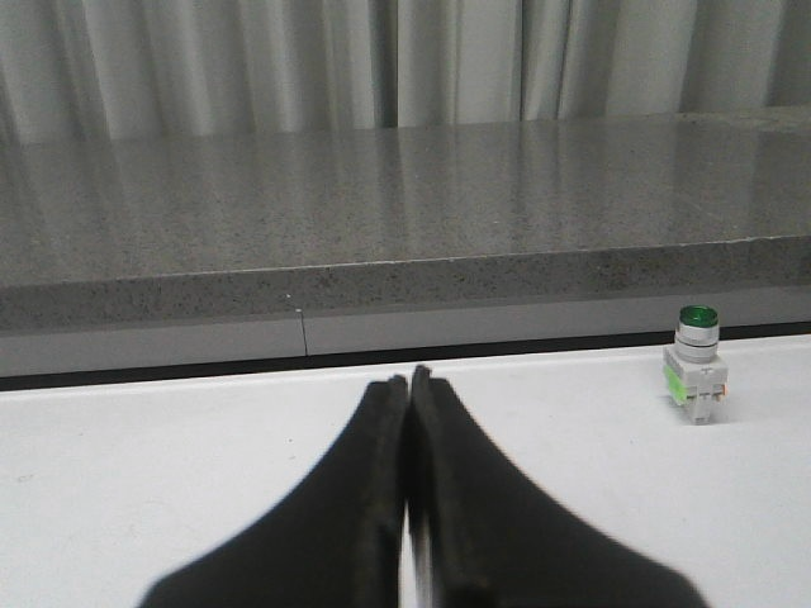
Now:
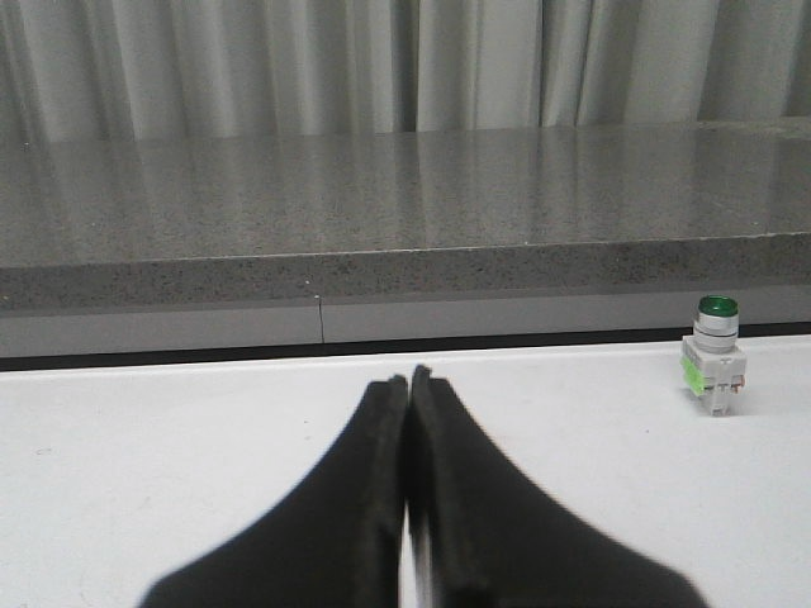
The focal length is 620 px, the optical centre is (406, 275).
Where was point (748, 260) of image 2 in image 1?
[727, 265]
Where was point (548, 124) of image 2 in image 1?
[528, 118]
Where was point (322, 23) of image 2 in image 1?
[299, 18]
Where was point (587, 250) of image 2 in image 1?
[568, 258]
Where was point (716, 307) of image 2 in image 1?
[696, 317]
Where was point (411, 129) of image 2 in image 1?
[391, 125]
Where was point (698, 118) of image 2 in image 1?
[679, 110]
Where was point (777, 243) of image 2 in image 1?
[756, 248]
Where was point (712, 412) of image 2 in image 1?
[695, 420]
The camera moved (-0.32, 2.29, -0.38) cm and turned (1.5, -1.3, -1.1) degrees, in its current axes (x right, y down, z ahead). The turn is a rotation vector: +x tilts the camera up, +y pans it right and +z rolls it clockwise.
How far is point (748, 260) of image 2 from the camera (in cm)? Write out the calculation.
Match in image 1: (727, 265)
Lens distortion: small
With the camera's turn undone = (727, 265) rotated by (-1.5, 1.3, 1.1) degrees = (745, 288)
Parallax in y = 288 - 260 = 28 px
Pixels from centre = 288 - 275 = 13 px
Depth = (focal length * move down - pixels from centre * move ahead) / parallax = (620 * 2.29 - 13 * (-0.38)) / 28 = (1419.8 - (-4.94)) / 28 = 1424.74 / 28 = 50.9 cm
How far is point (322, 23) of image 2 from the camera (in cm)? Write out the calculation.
Match in image 1: (299, 18)
Lens distortion: small
With the camera's turn undone = (299, 18) rotated by (-1.5, 1.3, 1.1) degrees = (319, 36)
Parallax in y = 36 - 23 = 13 px
Pixels from centre = 36 - 275 = -239 px
Depth = (focal length * move down - pixels from centre * move ahead) / parallax = (620 * 2.29 - (-239) * (-0.38)) / 13 = (1419.8 - 90.82) / 13 = 1328.98 / 13 = 102.2 cm
